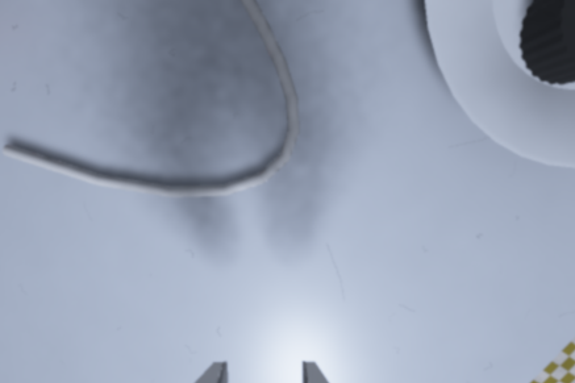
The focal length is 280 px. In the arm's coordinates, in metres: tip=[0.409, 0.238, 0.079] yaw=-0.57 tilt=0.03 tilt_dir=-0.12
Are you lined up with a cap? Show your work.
Cap: pixel (573, 30)
Spot straight below the gripper: (268, 313)
Gap right in the image ≈ 0.139 m
Gap up in the image ≈ 0.150 m
Image right, in the arm's axes = (cos(yaw), sin(yaw)) = (cos(-0.57), sin(-0.57)) = (0.842, -0.540)
Image up, in the arm's axes = (-sin(yaw), cos(yaw)) = (0.540, 0.842)
Move = gap right × image right + gap up × image up = 0.139 × (0.842, -0.540) + 0.150 × (0.540, 0.842) = (0.198, 0.051) m
Target = tip + move = (0.409, 0.238) + (0.198, 0.051) = (0.607, 0.289) m
Distance to move = √(0.198² + 0.051²) = 0.204 m
Lined up (within 0.02 m)? 0.204 ≥ 0.02, so no
